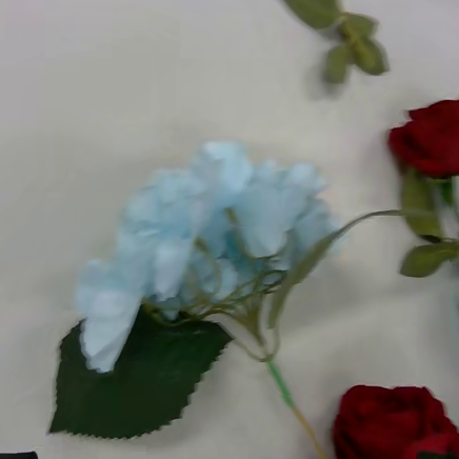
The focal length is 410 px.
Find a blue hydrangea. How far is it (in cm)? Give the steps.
Position in the image: (222, 225)
Endpoints: (76, 298), (319, 176)
Size in the image = √((319 - 76)² + (298 - 176)²) = 272 px
Physical size ≈ 14.8 cm
Depth = focal length × physical size / size in the image = 410 × 14.8 / 272 = 22.3 cm
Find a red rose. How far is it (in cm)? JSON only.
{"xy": [377, 443], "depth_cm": 22.9}
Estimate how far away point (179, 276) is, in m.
0.181
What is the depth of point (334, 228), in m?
0.252
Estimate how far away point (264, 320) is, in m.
0.277
